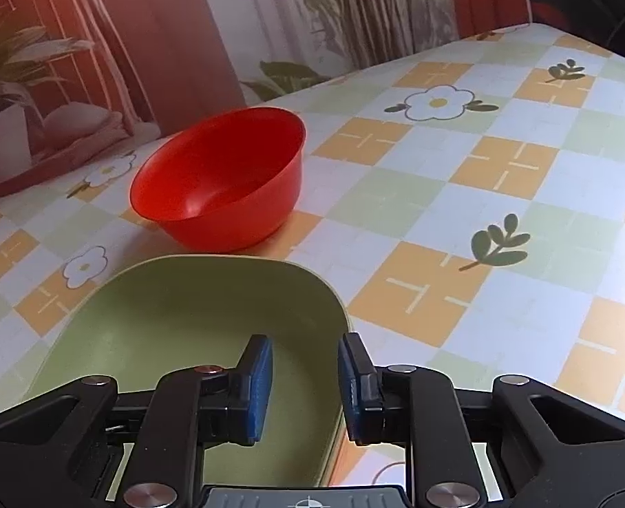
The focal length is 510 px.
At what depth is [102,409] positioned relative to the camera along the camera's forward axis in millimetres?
80

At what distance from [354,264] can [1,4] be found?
0.492 meters

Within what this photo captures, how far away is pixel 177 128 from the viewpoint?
619mm

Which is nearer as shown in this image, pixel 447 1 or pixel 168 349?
pixel 168 349

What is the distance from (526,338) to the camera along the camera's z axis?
221 mm

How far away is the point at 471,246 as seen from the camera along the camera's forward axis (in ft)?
0.891

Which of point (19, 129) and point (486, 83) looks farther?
point (19, 129)

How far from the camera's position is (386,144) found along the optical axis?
14.32 inches

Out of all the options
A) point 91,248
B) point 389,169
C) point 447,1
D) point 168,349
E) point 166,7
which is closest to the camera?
point 168,349

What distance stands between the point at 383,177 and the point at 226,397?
26.1 cm

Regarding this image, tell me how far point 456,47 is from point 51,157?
1.628ft

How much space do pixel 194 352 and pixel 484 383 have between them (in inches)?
4.91

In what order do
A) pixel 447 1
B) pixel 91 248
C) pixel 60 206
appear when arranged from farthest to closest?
pixel 447 1 > pixel 60 206 > pixel 91 248

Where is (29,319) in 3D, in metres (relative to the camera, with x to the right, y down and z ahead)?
(-0.204, 0.049, 0.332)

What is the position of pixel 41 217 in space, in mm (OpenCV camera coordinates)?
(-255, -31, 440)

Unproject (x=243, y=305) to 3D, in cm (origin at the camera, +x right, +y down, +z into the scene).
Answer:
(-2.7, 2.0, 20.3)

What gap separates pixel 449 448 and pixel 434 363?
0.163 meters

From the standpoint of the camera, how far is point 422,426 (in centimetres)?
7.7

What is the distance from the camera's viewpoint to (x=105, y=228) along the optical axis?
1.273 feet

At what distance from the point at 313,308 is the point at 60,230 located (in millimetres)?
312

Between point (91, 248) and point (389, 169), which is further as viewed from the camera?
point (91, 248)

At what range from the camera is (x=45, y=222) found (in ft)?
1.405

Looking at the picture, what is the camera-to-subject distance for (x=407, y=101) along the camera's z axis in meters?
0.402
